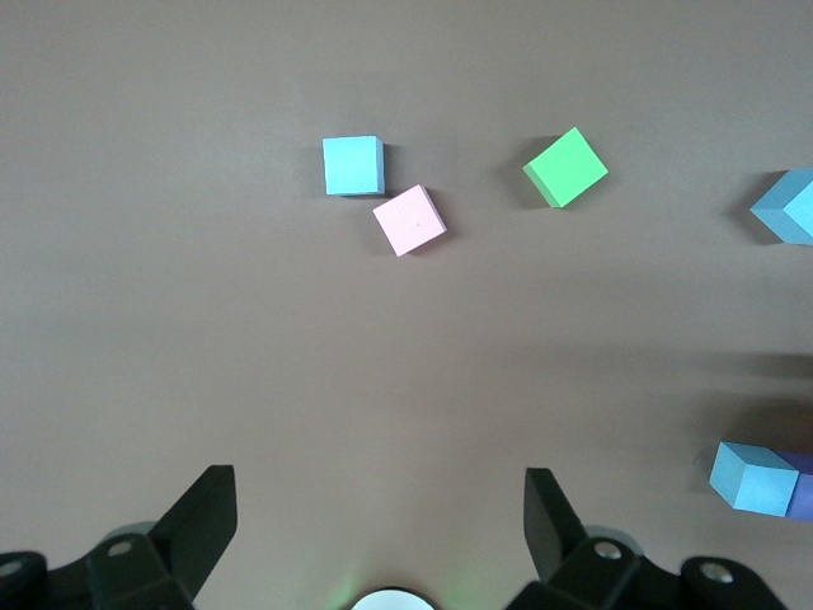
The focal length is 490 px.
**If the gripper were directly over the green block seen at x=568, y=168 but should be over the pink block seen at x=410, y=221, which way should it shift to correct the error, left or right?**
left

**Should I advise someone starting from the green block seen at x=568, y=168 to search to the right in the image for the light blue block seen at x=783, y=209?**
yes

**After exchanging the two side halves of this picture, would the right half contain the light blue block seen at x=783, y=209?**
no

